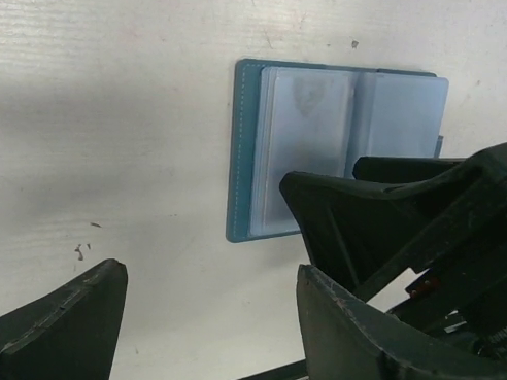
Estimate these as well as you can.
Q: If the end effector travels 0.1 m straight along where it's pointed, does it stop short of the card holder at x=322, y=114?
A: Yep
Q: how far is the card holder at x=322, y=114 off the gripper centerline, left or right? Reply in plain English.
A: Relative to the jaws, the side-to-side position of the card holder at x=322, y=114 is 0.061 m right.
